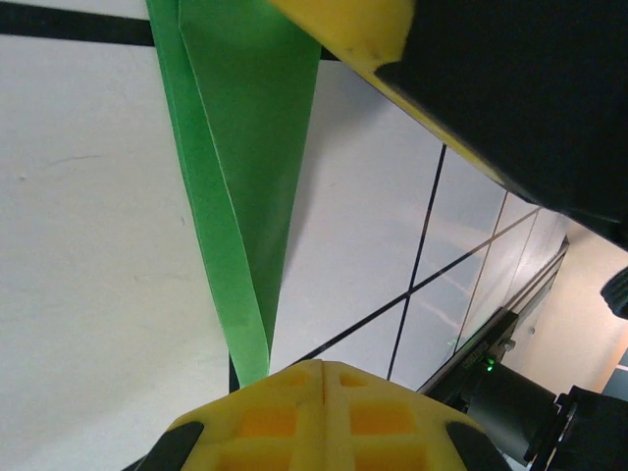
depth from camera for the green paper at (240,196)
=> approx. 7.8 centimeters
depth from camera for the spot at pixel (154,101)
=> approx. 6.9 centimeters
depth from camera for the spot at pixel (222,112)
=> approx. 6.9 centimeters
